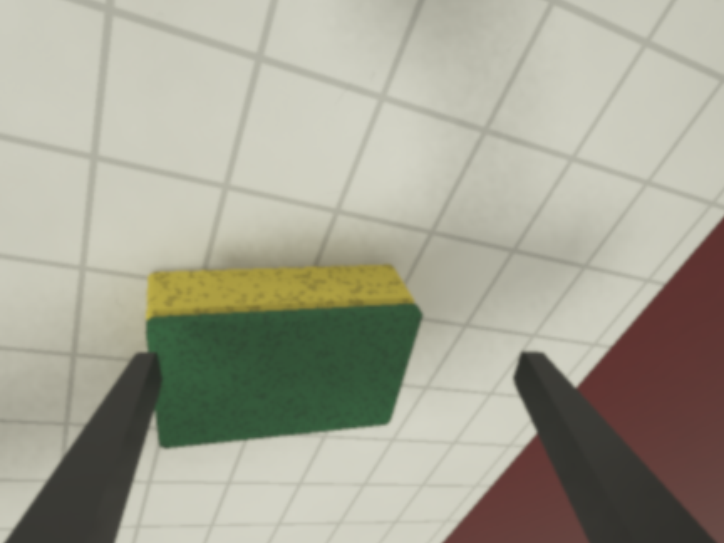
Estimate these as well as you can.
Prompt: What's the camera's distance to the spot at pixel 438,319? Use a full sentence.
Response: Relative to the camera, the spot at pixel 438,319 sits at a depth of 8.4 inches.

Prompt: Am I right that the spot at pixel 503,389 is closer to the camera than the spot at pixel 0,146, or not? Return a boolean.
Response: False

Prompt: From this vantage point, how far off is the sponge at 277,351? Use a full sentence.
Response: The z-distance from the camera to the sponge at 277,351 is 6.2 inches.

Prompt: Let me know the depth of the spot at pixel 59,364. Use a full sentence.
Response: From the viewpoint of this photo, the spot at pixel 59,364 is 6.7 inches away.

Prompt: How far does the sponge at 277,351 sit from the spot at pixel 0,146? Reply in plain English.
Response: Straight-line distance, the spot at pixel 0,146 to the sponge at 277,351: 3.7 inches.

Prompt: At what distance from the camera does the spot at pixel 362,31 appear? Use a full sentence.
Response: Seen from the camera, the spot at pixel 362,31 lies at a depth of 5.6 inches.

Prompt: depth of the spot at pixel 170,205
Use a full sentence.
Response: The spot at pixel 170,205 has a depth from the camera of 6.0 inches.

